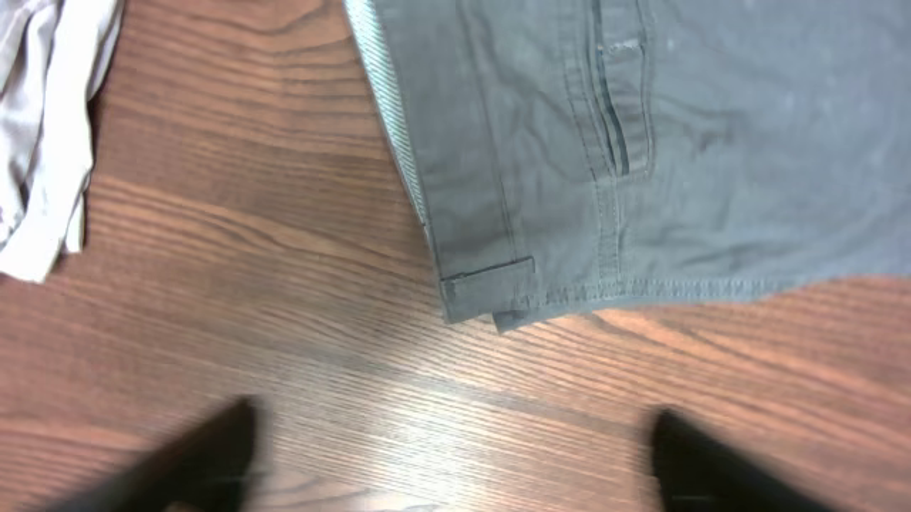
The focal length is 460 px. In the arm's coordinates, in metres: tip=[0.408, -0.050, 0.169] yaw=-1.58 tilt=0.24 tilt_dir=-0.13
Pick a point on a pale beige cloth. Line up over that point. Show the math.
Pale beige cloth: at (59, 34)
Going straight down, the gripper lands at: (446, 249)
Error right in the picture: about -0.191 m
Error up in the picture: about 0.109 m
Picture right, in the arm's axes = (cos(yaw), sin(yaw)) = (cos(-1.58), sin(-1.58)) = (-0.009, -1.000)
Picture up, in the arm's axes = (-sin(yaw), cos(yaw)) = (1.000, -0.009)
Move = error right * picture right + error up * picture up = -0.191 * (-0.009, -1.000) + 0.109 * (1.000, -0.009) = (0.111, 0.190) m
New position = tip + move = (0.408, -0.050) + (0.111, 0.190) = (0.519, 0.140) m
Length of the move = sqrt(0.111^2 + 0.190^2) = 0.220 m
Lined up to begin with (within 0.02 m)? 0.220 >= 0.02, so no
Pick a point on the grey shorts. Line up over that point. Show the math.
Grey shorts: at (649, 144)
Going straight down, the gripper lands at: (446, 249)
Error right in the picture: about 0.112 m
Error up in the picture: about 0.060 m
Picture right, in the arm's axes = (cos(yaw), sin(yaw)) = (cos(-1.58), sin(-1.58)) = (-0.009, -1.000)
Picture up, in the arm's axes = (-sin(yaw), cos(yaw)) = (1.000, -0.009)
Move = error right * picture right + error up * picture up = 0.112 * (-0.009, -1.000) + 0.060 * (1.000, -0.009) = (0.059, -0.113) m
New position = tip + move = (0.408, -0.050) + (0.059, -0.113) = (0.467, -0.163) m
Length of the move = sqrt(0.059^2 + (-0.113)^2) = 0.127 m
Lined up to begin with (within 0.02 m)? 0.127 >= 0.02, so no
